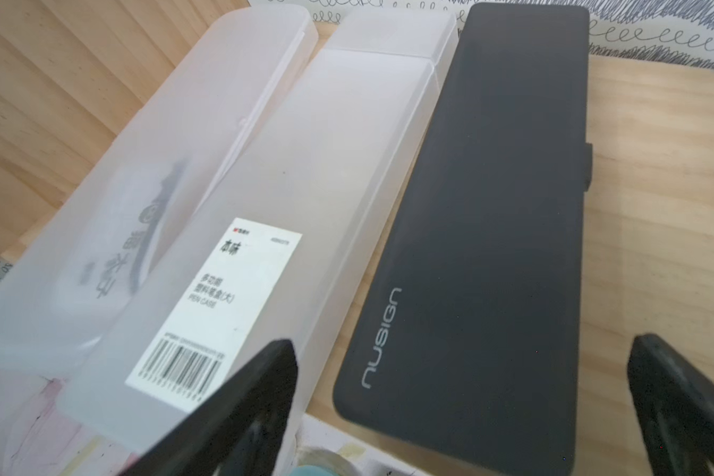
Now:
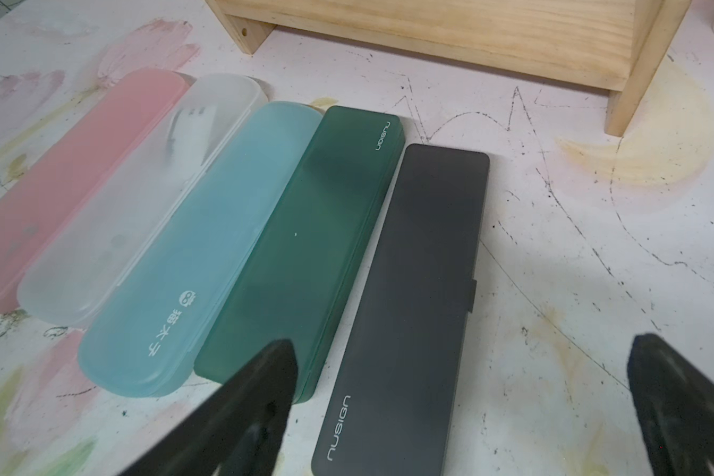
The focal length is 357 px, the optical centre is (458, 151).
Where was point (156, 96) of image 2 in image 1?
hidden
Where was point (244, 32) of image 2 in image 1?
hidden
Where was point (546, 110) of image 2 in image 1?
out of view
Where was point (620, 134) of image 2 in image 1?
out of view
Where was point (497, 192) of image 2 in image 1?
out of view
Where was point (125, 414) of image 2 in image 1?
out of view
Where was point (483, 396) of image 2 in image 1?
out of view
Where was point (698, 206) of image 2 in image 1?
out of view
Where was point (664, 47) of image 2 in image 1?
out of view
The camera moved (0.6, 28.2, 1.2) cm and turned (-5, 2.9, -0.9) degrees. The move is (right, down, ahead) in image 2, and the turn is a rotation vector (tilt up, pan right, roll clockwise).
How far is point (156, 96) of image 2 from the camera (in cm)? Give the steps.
Same point in image 1: hidden, so can't triangulate
Estimated depth ~ 34.4 cm
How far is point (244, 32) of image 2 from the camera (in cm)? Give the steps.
Same point in image 1: hidden, so can't triangulate
Estimated depth ~ 37.6 cm
